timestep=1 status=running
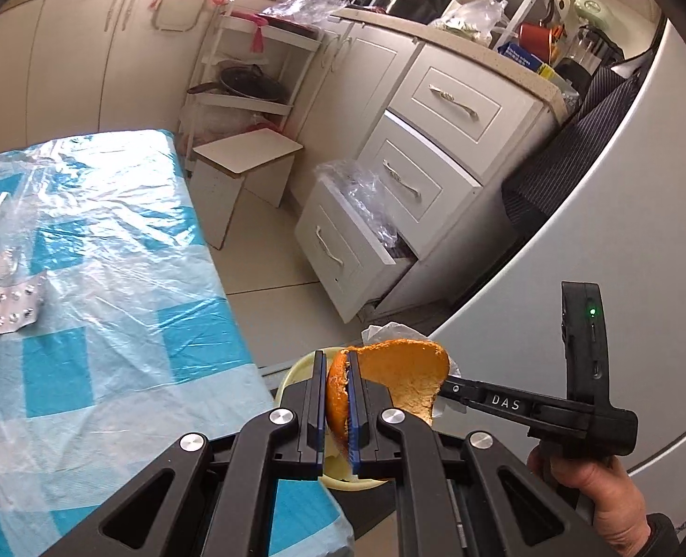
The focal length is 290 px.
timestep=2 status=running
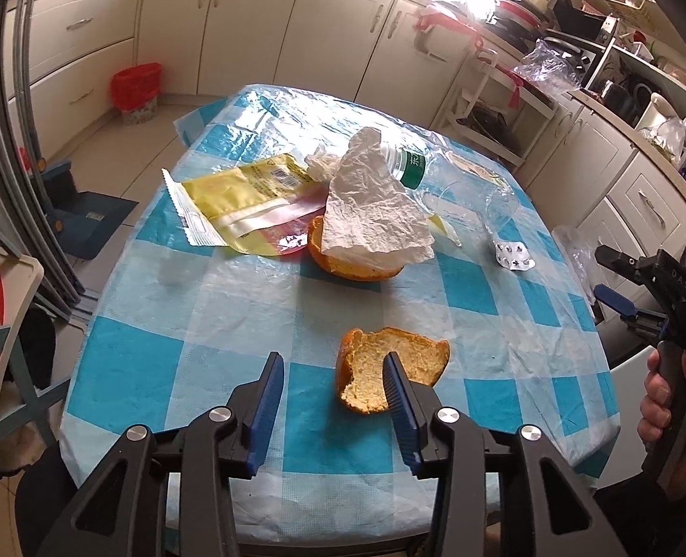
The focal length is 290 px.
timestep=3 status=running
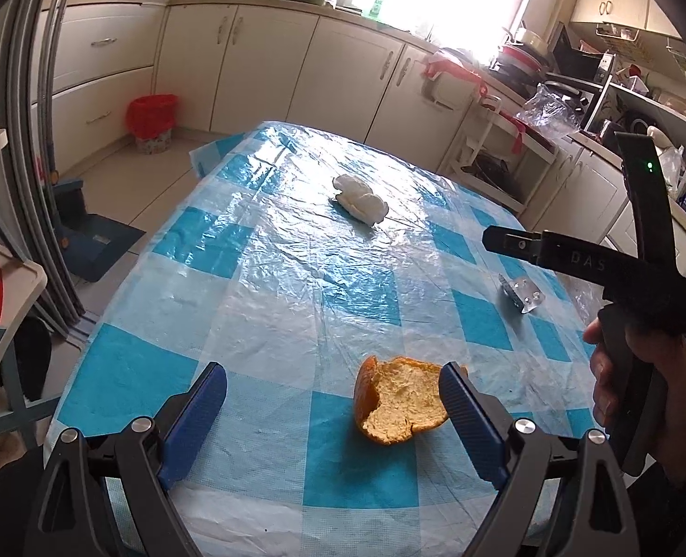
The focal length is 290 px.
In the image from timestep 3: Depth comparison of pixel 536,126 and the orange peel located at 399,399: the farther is pixel 536,126.
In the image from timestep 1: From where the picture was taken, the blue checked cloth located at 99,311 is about 14.2 centimetres away.
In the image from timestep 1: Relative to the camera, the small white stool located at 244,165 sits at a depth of 65.6 centimetres.
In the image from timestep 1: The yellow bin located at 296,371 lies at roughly 38.5 centimetres from the camera.
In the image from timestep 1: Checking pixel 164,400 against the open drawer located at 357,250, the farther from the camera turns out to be the open drawer located at 357,250.
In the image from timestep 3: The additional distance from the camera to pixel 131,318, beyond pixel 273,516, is 3.6 centimetres.
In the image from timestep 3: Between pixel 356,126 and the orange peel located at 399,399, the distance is 125.0 centimetres.
